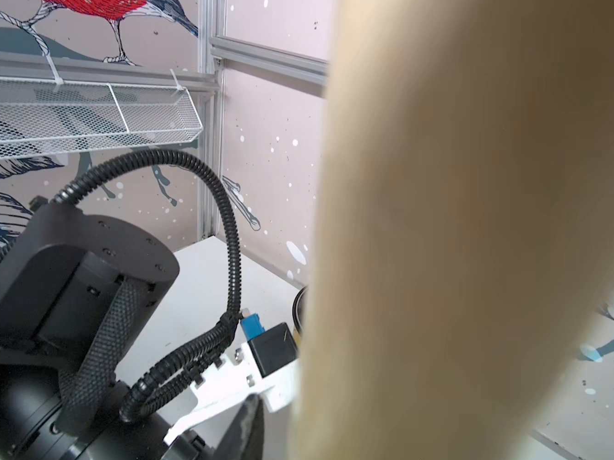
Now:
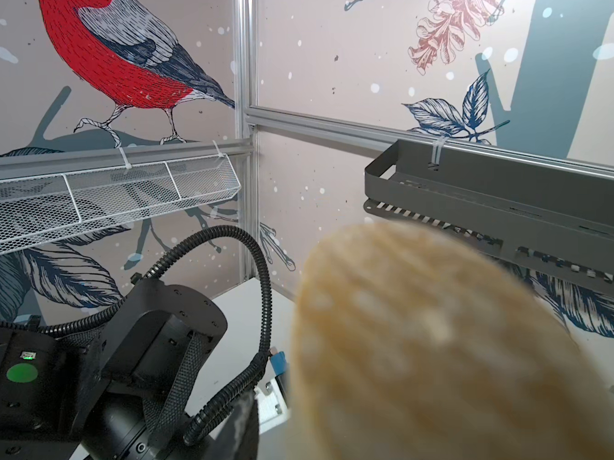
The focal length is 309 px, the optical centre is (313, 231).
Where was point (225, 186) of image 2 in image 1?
[183, 126]
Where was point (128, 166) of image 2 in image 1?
[59, 81]
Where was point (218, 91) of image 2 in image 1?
[178, 10]
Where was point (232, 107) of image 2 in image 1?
[195, 34]
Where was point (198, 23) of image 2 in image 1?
out of view
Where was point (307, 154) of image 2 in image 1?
[280, 99]
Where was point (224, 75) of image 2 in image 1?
out of view
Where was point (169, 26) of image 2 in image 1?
out of view
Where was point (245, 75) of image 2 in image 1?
out of view
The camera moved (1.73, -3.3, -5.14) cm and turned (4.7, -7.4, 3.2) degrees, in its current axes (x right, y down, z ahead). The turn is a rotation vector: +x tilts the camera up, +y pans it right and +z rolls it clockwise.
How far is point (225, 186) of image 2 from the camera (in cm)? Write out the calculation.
Same point in image 1: (183, 126)
Lens distortion: small, but non-square pixels can throw off triangulation
Depth: about 71.2 cm
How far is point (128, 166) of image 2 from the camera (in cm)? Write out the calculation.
Same point in image 1: (59, 81)
Lens distortion: small, but non-square pixels can throw off triangulation
Depth: about 53.6 cm
